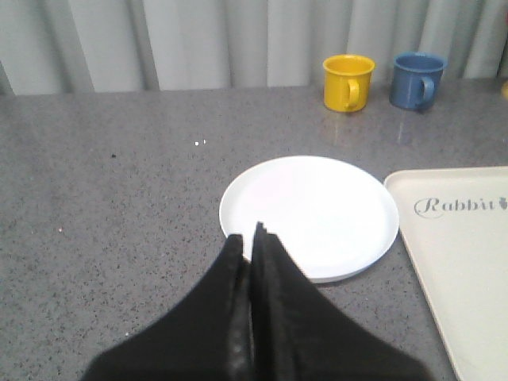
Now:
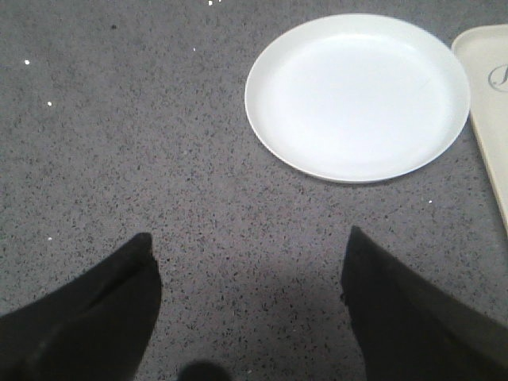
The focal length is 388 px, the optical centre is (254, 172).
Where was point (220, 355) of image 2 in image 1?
out of view
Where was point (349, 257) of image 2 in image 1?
on the gripper
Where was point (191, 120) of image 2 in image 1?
[171, 228]
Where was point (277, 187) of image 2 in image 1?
hidden
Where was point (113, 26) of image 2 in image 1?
[113, 155]
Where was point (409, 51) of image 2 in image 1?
[352, 184]
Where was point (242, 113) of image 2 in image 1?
[216, 224]
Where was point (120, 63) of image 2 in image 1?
[115, 182]
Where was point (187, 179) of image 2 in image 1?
[162, 277]
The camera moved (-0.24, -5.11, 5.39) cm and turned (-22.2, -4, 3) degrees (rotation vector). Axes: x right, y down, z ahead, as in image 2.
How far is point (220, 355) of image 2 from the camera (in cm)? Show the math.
Match in image 1: out of view, so can't triangulate
Depth by eye ≈ 25.9 cm
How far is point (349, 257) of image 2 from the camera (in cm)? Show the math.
Match in image 1: it moves with the camera, so can't triangulate
Depth by eye ≈ 11.6 cm
